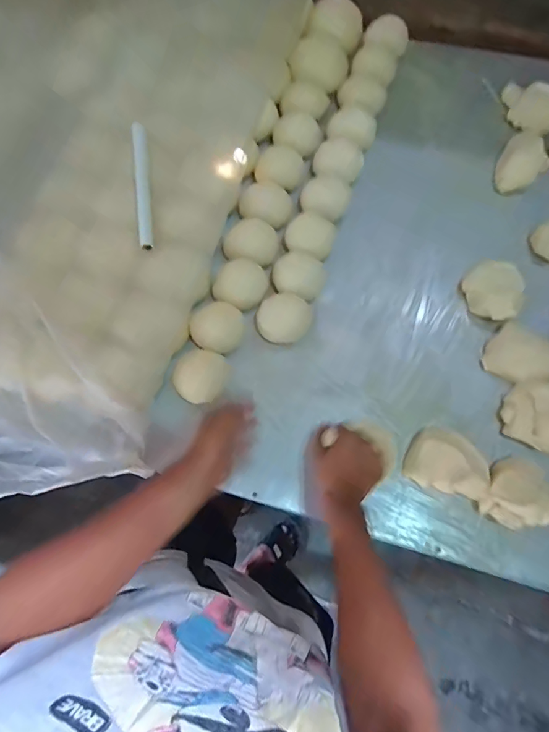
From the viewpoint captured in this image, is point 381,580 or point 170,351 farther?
point 170,351

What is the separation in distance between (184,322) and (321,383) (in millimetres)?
247

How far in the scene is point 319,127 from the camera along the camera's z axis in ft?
2.685

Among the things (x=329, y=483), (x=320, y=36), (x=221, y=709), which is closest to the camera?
(x=221, y=709)

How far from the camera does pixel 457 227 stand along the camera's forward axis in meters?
0.744

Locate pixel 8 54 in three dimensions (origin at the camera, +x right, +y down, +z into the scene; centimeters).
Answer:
(-51.2, -59.9, 77.2)

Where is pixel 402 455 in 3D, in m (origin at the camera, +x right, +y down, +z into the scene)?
(0.197, 0.137, 0.630)

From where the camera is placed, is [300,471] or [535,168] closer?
[300,471]

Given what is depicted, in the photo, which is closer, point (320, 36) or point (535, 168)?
point (535, 168)

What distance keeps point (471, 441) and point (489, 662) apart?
1019mm

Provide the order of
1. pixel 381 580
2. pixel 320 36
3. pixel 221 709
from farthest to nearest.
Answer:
pixel 320 36 → pixel 381 580 → pixel 221 709

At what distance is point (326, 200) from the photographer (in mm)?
757

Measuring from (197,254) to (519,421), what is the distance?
0.571m

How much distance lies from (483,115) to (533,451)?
0.656 m

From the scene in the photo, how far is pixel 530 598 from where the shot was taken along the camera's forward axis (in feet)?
4.085

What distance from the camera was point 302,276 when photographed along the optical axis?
27.35 inches

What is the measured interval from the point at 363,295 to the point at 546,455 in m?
0.375

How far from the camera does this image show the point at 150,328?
0.665m

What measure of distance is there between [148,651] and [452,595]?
1273 millimetres

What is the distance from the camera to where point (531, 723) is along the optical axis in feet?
3.962

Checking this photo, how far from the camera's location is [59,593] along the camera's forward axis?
368 mm

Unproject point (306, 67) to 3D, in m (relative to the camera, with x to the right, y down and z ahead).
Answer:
(0.066, -0.607, 0.824)

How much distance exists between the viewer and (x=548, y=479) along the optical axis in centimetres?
59.5
